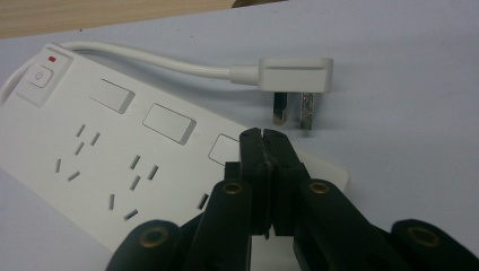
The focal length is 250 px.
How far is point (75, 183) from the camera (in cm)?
13.4
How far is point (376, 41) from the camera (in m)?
0.14
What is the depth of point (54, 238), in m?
0.15
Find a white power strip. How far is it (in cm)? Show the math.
Location: (119, 150)
Opposite edges: (78, 225), (142, 82)
Span in pixels = √((142 − 78)² + (225 − 82)²) = 157 px
Real span ≈ 8.3 cm
Distance from the camera = focal length × real span / span in pixels = 250 × 8.3 / 157 = 13.2 cm
